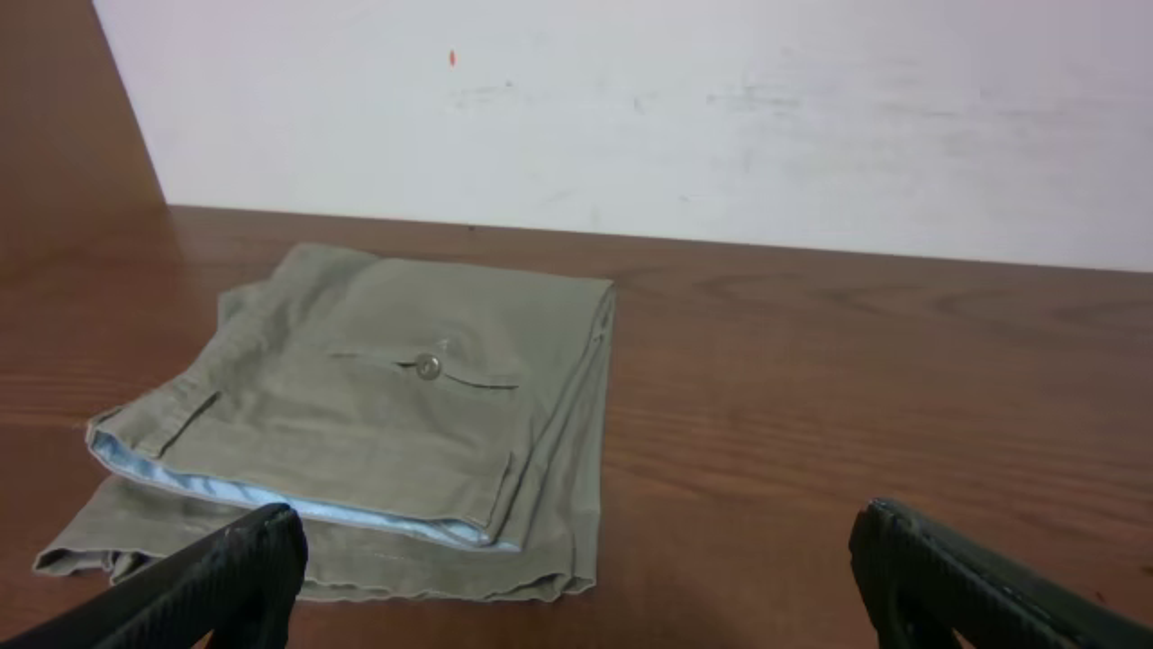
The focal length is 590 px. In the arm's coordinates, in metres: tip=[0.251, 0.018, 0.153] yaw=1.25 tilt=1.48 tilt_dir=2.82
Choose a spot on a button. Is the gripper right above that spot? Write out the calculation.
Button: at (426, 361)
Where the gripper would land: below the image
Gap right in the image ≈ -0.093 m
Gap up in the image ≈ 0.241 m
Image right, in the arm's axes = (cos(yaw), sin(yaw)) = (cos(1.25), sin(1.25)) = (0.315, 0.949)
Image up, in the arm's axes = (-sin(yaw), cos(yaw)) = (-0.949, 0.315)
Move = gap right · image right + gap up · image up = -0.093 · (0.315, 0.949) + 0.241 · (-0.949, 0.315) = (-0.258, -0.012) m
Target = tip + move = (0.251, 0.018) + (-0.258, -0.012) = (-0.007, 0.006) m
Length of the move = √((-0.258)² + (-0.012)²) = 0.258 m
Lined up (within 0.02 m)? 0.258 ≥ 0.02, so no
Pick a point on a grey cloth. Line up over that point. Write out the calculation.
Grey cloth: at (429, 460)
Where the gripper would land: below the image
Gap right in the image ≈ -0.072 m
Gap up in the image ≈ 0.157 m
Image right, in the arm's axes = (cos(yaw), sin(yaw)) = (cos(1.25), sin(1.25)) = (0.315, 0.949)
Image up, in the arm's axes = (-sin(yaw), cos(yaw)) = (-0.949, 0.315)
Move = gap right · image right + gap up · image up = -0.072 · (0.315, 0.949) + 0.157 · (-0.949, 0.315) = (-0.172, -0.019) m
Target = tip + move = (0.251, 0.018) + (-0.172, -0.019) = (0.079, -0.001) m
Length of the move = √((-0.172)² + (-0.019)²) = 0.173 m
Lined up to begin with (within 0.02 m)? 0.173 ≥ 0.02, so no
